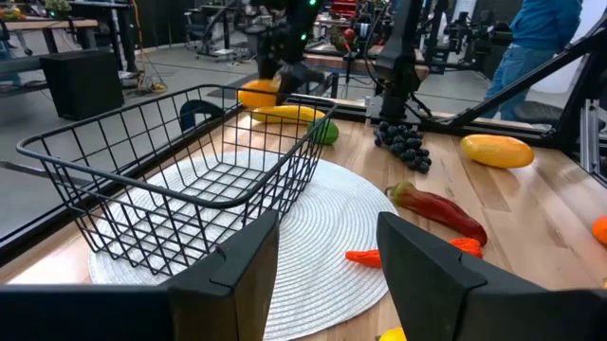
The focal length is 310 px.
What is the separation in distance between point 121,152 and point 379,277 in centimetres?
264.8

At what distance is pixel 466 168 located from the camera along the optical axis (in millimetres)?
546

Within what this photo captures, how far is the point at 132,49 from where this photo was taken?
3.96m

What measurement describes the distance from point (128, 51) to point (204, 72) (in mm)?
998

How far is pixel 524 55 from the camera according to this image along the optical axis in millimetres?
2061

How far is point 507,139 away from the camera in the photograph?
0.55 metres

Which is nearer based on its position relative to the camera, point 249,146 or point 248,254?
point 248,254

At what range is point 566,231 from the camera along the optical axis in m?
0.40

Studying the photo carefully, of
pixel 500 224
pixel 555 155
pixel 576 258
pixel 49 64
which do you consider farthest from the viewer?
pixel 49 64

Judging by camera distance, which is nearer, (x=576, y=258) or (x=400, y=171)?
(x=576, y=258)

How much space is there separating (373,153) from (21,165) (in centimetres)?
266.4

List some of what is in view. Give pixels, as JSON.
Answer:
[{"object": "black wire-mesh basket", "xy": [180, 180]}]

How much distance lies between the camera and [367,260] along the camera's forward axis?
1.037ft

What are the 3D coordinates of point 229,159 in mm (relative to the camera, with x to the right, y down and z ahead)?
(-128, -23, 521)

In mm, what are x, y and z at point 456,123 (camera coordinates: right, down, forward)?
(341, -112, 689)

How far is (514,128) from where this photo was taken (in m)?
0.70

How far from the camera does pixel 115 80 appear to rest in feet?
10.71

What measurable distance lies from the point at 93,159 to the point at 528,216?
8.831ft
